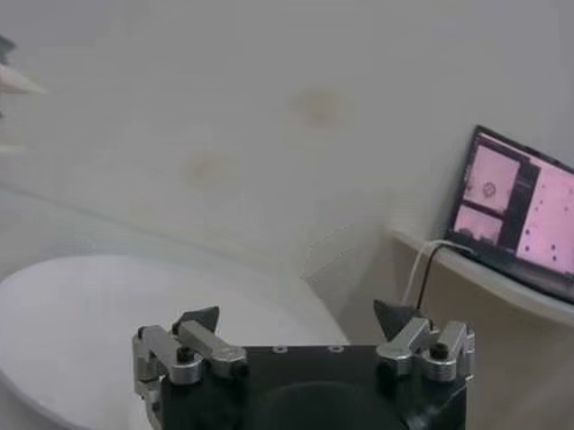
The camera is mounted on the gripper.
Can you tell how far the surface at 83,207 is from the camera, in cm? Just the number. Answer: 66.5
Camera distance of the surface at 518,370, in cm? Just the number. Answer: 90.1
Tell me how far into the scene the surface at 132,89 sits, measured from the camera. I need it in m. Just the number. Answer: 0.650
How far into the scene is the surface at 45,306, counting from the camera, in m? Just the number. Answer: 0.329
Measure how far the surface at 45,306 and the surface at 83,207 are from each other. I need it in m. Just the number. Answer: 0.378
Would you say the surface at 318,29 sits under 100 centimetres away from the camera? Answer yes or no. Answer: Yes
